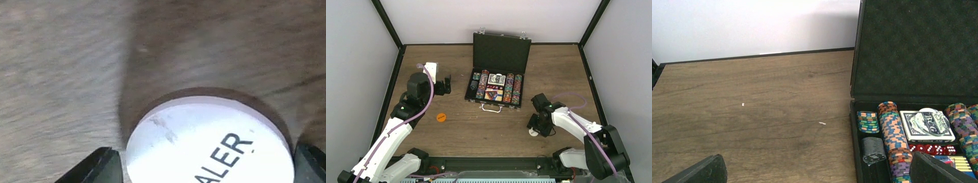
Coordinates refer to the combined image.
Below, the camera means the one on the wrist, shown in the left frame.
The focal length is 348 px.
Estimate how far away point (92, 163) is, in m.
0.078
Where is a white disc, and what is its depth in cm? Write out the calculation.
Location: (210, 163)
Opposite edges: (126, 155), (293, 167)
Apparent span = sqrt((293 - 126)**2 + (167 - 155)**2) = 167 px
Physical span ~ 4.5 cm
Distance from the camera = focal length * physical span / apparent span = 348 * 4.5 / 167 = 9.4 cm
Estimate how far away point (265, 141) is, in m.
0.088
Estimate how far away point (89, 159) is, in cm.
8.0
